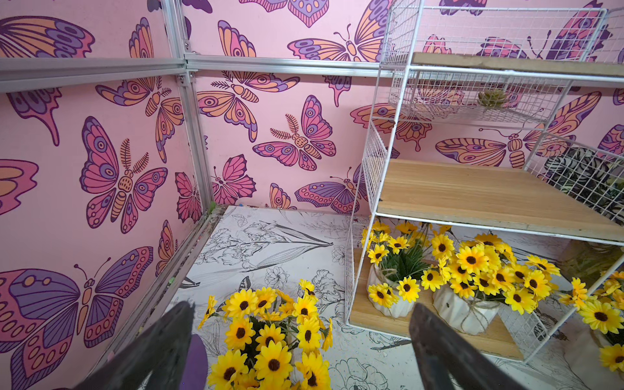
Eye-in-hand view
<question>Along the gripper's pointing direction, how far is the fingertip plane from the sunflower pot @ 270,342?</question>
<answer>around 9.6 cm</answer>
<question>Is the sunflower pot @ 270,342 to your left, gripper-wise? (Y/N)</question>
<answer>Y</answer>
